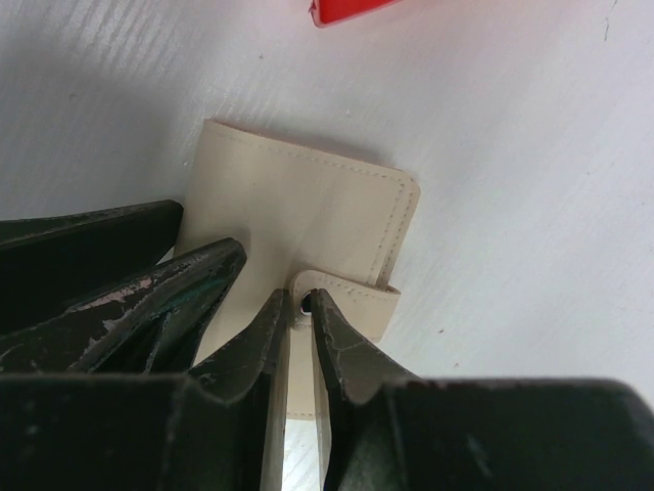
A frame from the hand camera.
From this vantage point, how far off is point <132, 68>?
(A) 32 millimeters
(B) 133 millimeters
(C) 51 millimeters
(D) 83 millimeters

B

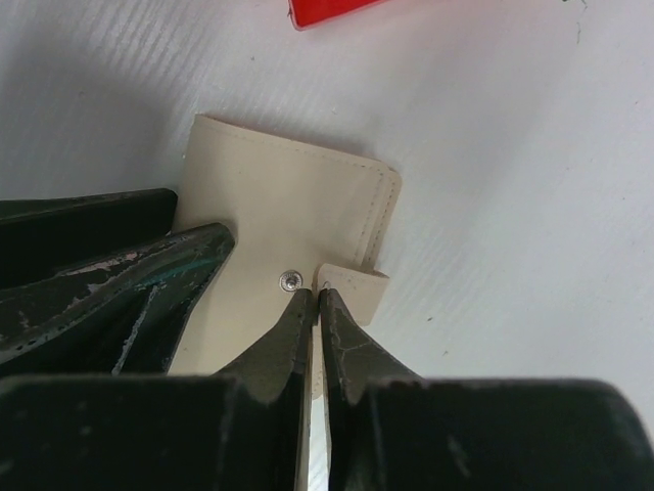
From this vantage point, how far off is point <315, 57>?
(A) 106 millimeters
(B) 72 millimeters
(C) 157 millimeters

C

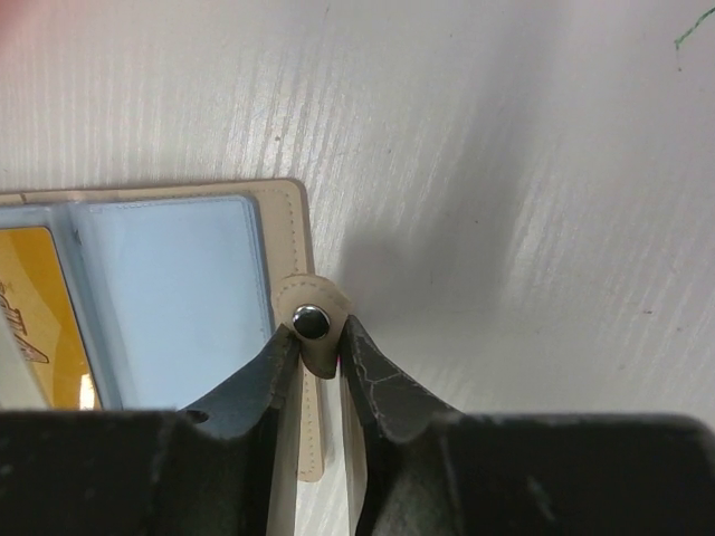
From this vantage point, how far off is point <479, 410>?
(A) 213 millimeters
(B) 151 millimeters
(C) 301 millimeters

B

